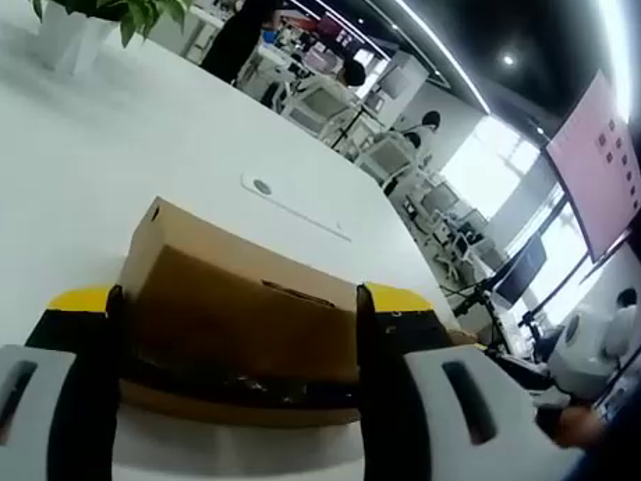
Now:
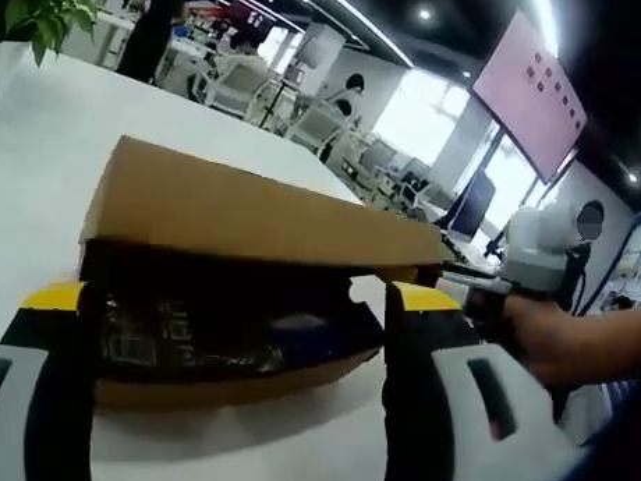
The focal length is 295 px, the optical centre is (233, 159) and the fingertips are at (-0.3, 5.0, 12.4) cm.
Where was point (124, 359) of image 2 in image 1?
[151, 360]
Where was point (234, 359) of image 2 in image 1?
[256, 383]
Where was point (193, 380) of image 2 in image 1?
[211, 396]
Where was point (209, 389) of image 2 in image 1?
[226, 408]
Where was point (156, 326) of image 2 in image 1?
[186, 334]
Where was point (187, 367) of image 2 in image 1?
[207, 382]
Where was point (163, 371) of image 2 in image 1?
[185, 381]
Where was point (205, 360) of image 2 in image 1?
[224, 379]
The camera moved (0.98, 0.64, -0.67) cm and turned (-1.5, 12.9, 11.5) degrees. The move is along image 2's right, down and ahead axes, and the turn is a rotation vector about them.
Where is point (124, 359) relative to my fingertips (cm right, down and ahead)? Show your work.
In image 1: (151, 360)
Lens distortion: noticeable, but triangulation still works here
Without the rotation = (151, 360) rotated by (1.5, -12.9, -11.5) degrees = (122, 383)
Parallax in y = 383 - 359 = 24 px
Pixels from centre = 383 - 159 = 224 px
Depth = (focal length × move down - pixels from centre × move ahead) / parallax = (295 × 0.64 - 224 × (-0.67)) / 24 = (188.8 - (-150.08)) / 24 = 338.88 / 24 = 14.1 cm
Right of the camera ≈ -6.7 cm
Down from the camera ≈ 12.2 cm
From the fingertips = (right, down, depth) - fingertips = (-6.7, 12.2, 14.1) - (-0.3, 5.0, 12.4) = (-6.4, 7.2, 1.7) cm
If I closed now, would that point be between the fingertips? no
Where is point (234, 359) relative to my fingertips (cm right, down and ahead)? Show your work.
In image 1: (256, 383)
Lens distortion: too large to triangulate
Estimated depth ≈ 18.6 cm
Right of the camera ≈ 0.1 cm
Down from the camera ≈ 15.1 cm
From the fingertips = (right, down, depth) - fingertips = (0.1, 15.1, 18.6) - (-0.3, 5.0, 12.4) = (0.4, 10.1, 6.2) cm
If I closed now, would that point be between the fingertips? no
